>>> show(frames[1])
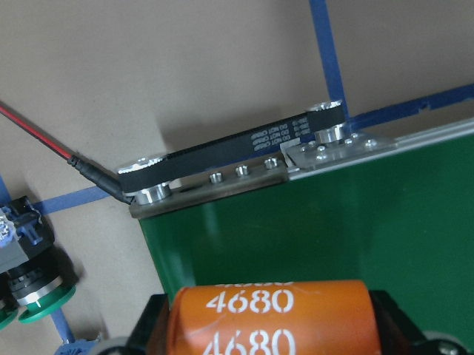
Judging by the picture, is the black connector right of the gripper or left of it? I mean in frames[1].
left
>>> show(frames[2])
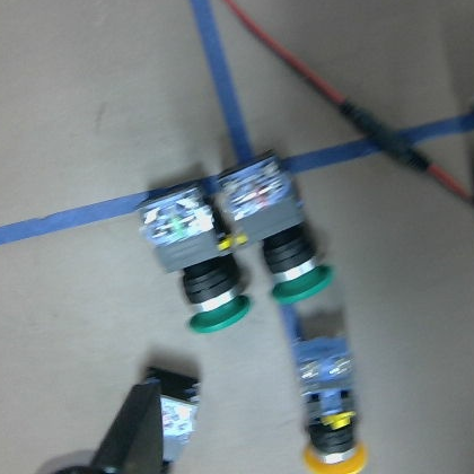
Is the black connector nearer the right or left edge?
right
